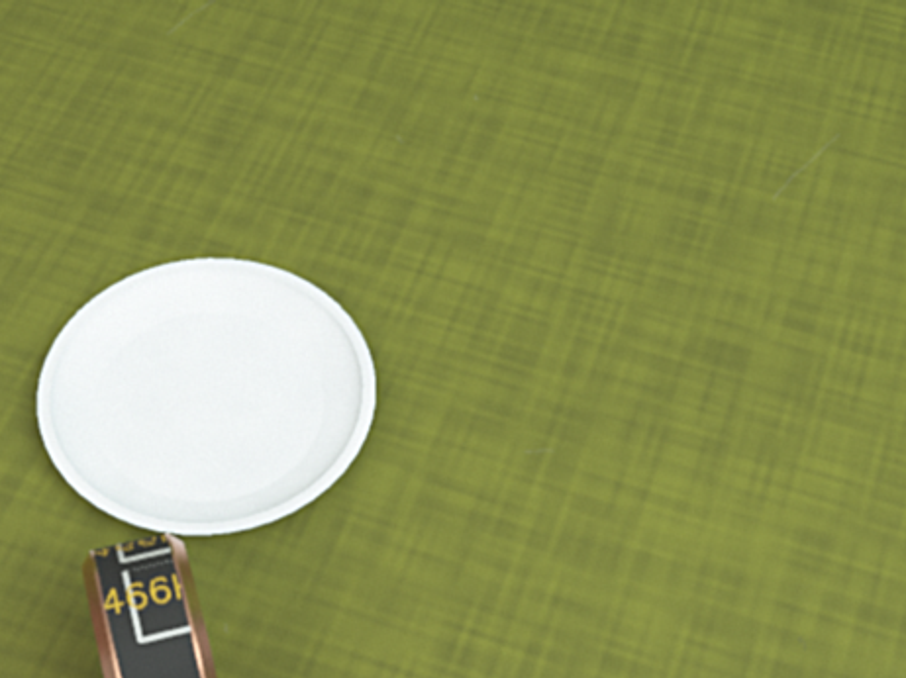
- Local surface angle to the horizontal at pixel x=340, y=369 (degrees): 26 degrees
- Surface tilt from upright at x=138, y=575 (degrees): 73 degrees
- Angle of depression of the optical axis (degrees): 53 degrees
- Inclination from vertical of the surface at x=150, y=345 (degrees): 90 degrees
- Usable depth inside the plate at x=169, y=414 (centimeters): 1 cm
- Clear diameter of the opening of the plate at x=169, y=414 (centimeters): 13 cm
